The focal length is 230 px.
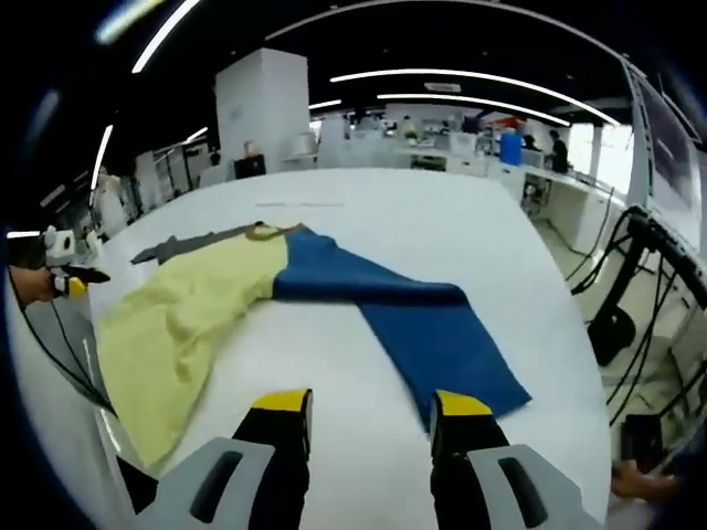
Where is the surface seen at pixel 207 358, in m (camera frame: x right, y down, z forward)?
(-0.143, 0.068, 0.170)

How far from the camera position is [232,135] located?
8.108ft

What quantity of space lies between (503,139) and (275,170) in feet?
9.116

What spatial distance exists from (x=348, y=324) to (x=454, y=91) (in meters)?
6.645

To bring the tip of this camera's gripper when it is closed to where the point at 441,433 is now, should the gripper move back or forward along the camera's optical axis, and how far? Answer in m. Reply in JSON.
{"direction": "back", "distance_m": 0.059}

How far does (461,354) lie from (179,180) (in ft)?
19.145

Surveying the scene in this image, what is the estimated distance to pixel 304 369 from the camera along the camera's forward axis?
180 millimetres

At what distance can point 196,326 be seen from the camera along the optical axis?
0.186m

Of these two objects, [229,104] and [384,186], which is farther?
[229,104]

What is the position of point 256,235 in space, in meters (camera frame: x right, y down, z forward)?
(-0.203, -0.089, 0.404)

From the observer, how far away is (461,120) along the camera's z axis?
4.531 m

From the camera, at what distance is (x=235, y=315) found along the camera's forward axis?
0.214m

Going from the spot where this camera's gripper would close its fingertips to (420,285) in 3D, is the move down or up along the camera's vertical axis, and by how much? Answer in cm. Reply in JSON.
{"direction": "up", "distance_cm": 5.3}

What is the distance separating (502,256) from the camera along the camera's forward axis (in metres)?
0.311

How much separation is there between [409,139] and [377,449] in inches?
212.52

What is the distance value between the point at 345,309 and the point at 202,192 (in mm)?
1477

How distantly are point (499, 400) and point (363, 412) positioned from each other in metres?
0.102

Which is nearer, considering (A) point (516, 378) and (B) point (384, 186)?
(A) point (516, 378)

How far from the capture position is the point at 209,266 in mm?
317

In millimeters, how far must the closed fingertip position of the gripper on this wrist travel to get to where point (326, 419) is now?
57

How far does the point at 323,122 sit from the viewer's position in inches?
84.60

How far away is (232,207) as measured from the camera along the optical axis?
2.145ft

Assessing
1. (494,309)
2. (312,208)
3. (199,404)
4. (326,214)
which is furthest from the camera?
(312,208)

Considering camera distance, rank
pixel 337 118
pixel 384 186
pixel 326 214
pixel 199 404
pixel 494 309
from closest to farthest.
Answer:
pixel 199 404, pixel 494 309, pixel 326 214, pixel 384 186, pixel 337 118

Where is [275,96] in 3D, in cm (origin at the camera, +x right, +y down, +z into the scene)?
(-118.5, -248.6, 222.1)

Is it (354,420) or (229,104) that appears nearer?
(354,420)

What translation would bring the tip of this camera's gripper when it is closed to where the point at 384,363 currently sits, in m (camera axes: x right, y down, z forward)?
(0.005, 0.010, 0.054)
